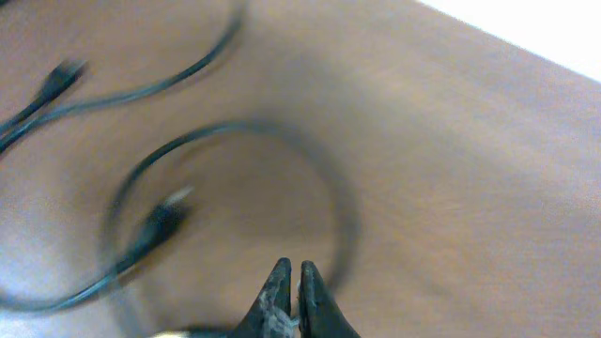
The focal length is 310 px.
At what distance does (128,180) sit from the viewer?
8.18 inches

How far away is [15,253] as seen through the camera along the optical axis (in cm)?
18.3

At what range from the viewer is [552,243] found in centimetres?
19.9

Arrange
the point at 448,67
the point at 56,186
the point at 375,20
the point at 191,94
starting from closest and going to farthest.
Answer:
the point at 56,186, the point at 191,94, the point at 448,67, the point at 375,20

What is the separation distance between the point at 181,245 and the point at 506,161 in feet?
0.780

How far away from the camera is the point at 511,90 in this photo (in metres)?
0.259

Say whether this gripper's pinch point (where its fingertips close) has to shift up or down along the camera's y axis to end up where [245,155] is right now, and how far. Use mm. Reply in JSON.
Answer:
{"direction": "up", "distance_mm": 44}

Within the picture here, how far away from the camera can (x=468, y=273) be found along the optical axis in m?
0.188

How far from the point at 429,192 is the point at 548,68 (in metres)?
0.183

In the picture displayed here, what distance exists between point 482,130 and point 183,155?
22.9 cm

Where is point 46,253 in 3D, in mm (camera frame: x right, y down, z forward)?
(-153, 52, 184)

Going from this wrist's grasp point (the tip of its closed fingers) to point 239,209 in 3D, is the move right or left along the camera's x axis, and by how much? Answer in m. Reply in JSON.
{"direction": "left", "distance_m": 0.038}

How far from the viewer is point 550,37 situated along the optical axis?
11.19 inches

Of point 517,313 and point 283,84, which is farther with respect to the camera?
point 283,84

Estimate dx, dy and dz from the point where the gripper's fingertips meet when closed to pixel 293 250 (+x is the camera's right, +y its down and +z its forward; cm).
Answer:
(-0.3, 1.7, 9.6)

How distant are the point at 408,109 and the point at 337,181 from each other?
0.090 metres

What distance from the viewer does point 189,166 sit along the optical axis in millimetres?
215

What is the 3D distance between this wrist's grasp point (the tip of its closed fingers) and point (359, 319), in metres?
0.101

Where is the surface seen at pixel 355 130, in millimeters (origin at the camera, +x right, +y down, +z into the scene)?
(44, -29, 234)

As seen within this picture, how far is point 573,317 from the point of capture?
179 mm

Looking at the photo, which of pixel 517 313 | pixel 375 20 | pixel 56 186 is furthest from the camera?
pixel 375 20

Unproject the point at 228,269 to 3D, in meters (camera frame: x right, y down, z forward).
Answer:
(-0.042, 0.062, 0.184)

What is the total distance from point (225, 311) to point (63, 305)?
92 mm

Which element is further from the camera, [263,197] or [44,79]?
[44,79]

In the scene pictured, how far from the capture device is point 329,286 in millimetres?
182

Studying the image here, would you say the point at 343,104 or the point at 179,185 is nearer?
the point at 179,185

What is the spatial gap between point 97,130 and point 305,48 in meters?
0.182
